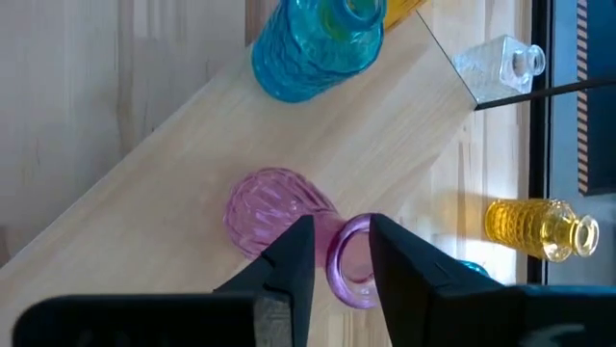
Looking at this photo, what's the depth of the point at (335,185)? Answer in millimetres. Digits only. 272
Looking at this photo, what's the depth of the point at (12,120)? Answer in millimetres. Digits only. 217
Looking at this photo, what's the depth of the point at (170,280)? Answer in millimetres. Digits only. 220
Looking at this photo, what's the depth of the point at (16,313)? Answer in millimetres. Digits only. 186
Looking at this photo, what's the depth of the point at (408,310)? Answer in millimetres. Digits only. 73
Looking at this photo, what's the depth of the point at (404,41)? Answer in millimetres. Digits only. 298
What is the distance between the camera and the point at (33,47)? Answer in millimetres. Digits only. 221
